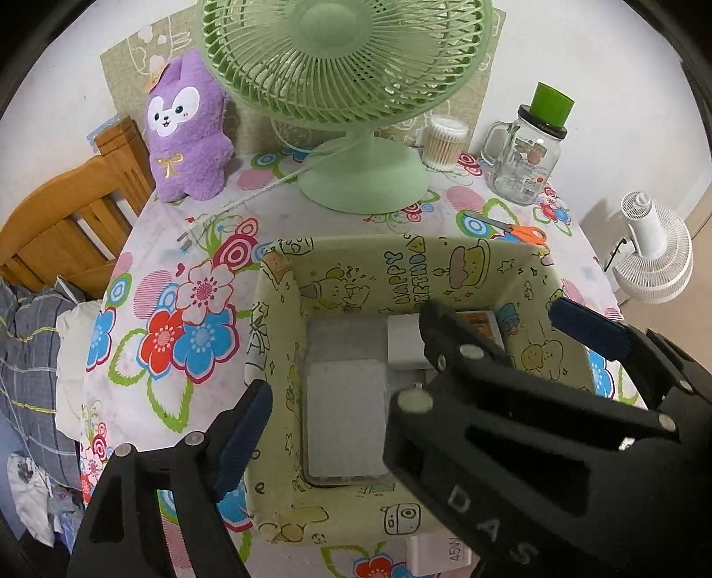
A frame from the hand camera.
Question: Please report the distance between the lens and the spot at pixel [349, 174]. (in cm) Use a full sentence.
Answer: From the lens, the spot at pixel [349, 174] is about 30.7 cm away.

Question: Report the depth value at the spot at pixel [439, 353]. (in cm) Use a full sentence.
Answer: Along the camera's viewing axis, the spot at pixel [439, 353] is 8.4 cm out.

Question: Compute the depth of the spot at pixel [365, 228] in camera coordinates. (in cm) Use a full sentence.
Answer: Along the camera's viewing axis, the spot at pixel [365, 228] is 29.2 cm out.

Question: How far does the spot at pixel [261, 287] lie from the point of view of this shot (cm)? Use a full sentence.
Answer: In this image, the depth of the spot at pixel [261, 287] is roughly 13.8 cm.

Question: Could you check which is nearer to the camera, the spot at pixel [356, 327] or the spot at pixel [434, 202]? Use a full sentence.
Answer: In the depth comparison of the spot at pixel [356, 327] and the spot at pixel [434, 202], the closer one is the spot at pixel [356, 327].

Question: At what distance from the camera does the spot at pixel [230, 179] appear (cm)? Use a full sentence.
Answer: The distance between the camera and the spot at pixel [230, 179] comes out to 33.6 cm.

